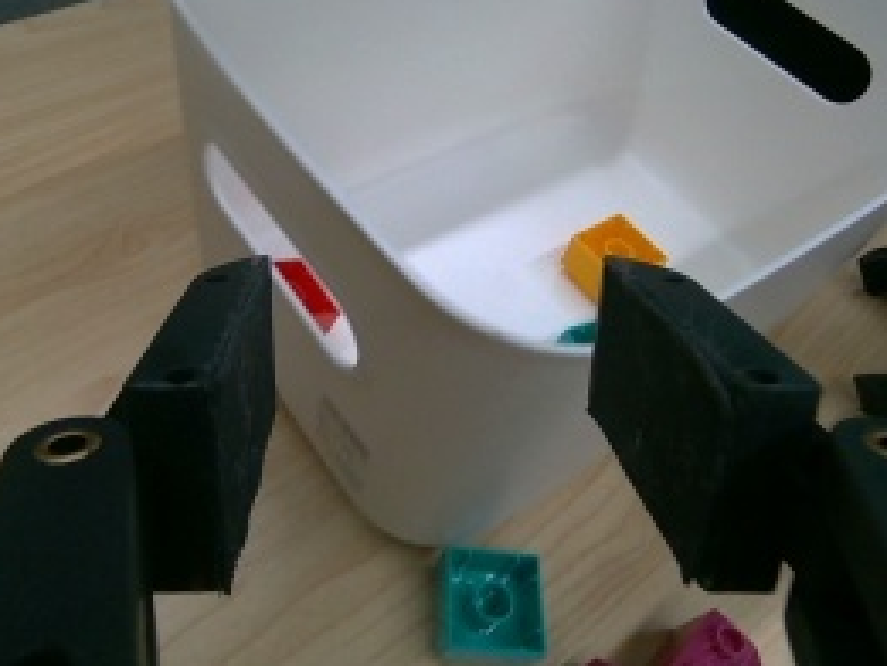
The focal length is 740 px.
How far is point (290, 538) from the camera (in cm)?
25.9
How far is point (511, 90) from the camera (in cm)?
38.0
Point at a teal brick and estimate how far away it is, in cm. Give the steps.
Location: (494, 603)
Edge pixels: (436, 606), (542, 606)
Size in the image = 542 - 436 = 106 px
Physical size ~ 3.4 cm
Distance = focal length * physical size / size in the image = 740 * 3.4 / 106 = 23.7 cm
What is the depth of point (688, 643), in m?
0.228
